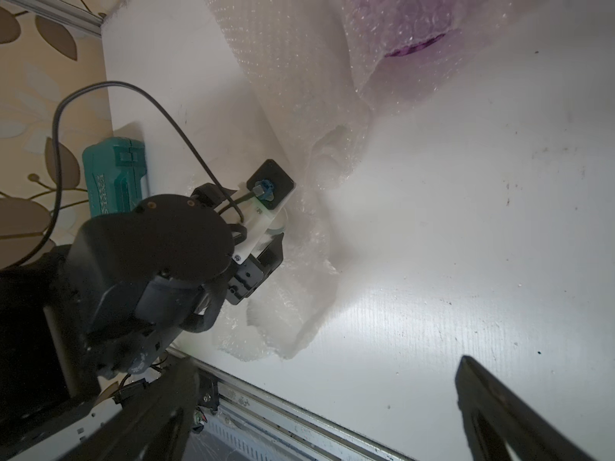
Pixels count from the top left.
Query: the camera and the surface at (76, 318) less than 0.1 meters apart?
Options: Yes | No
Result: No
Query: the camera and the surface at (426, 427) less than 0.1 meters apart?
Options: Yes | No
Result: No
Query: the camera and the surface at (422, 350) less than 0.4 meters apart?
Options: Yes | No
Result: Yes
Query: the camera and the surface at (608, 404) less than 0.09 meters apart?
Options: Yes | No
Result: No
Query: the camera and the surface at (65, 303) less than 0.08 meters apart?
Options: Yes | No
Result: No
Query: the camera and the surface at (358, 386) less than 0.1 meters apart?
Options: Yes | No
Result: No
